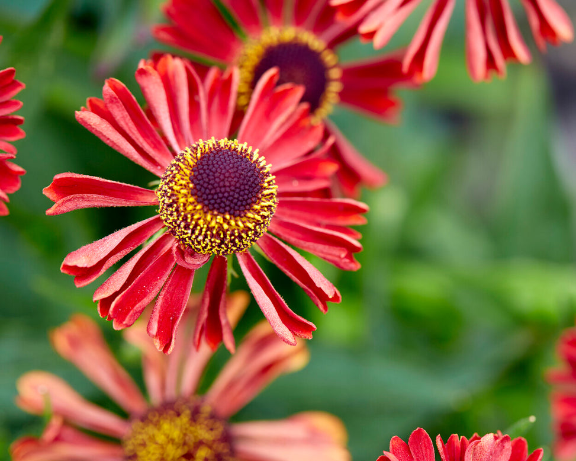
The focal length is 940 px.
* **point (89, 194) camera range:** 16.7 cm
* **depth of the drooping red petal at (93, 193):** 16.9 cm
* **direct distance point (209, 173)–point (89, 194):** 2.2 cm
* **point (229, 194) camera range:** 17.2 cm
